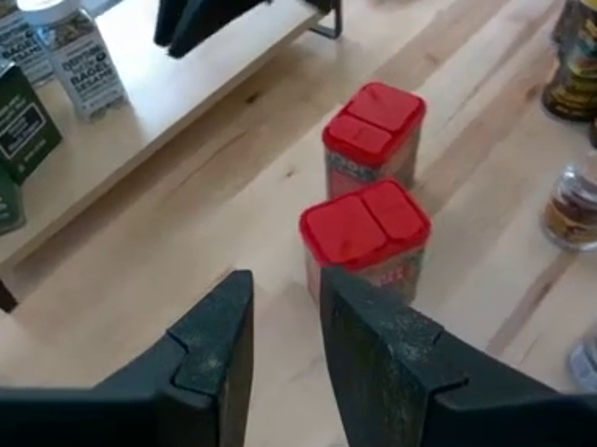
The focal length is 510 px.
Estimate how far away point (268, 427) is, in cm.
30.5
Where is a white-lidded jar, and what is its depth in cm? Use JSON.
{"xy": [49, 0], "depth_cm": 36.1}
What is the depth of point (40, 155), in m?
0.409
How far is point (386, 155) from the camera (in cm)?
31.8
